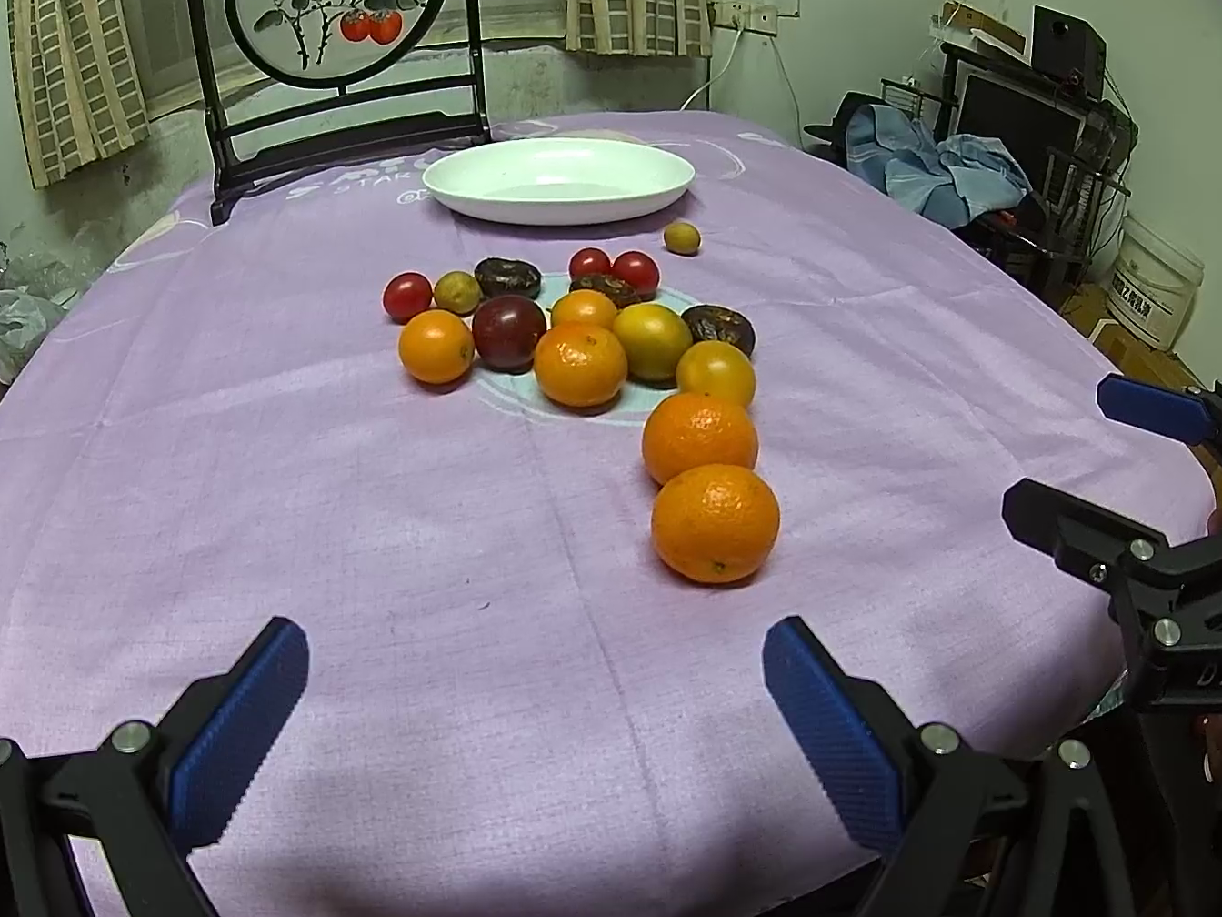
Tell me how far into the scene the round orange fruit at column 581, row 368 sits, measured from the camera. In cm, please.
~24.4 cm
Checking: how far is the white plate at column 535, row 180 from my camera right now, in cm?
~52.6 cm
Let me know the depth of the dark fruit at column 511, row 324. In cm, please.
~27.0 cm
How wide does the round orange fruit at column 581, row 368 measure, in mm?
~42 mm
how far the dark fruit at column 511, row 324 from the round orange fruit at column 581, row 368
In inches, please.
~1.9 in
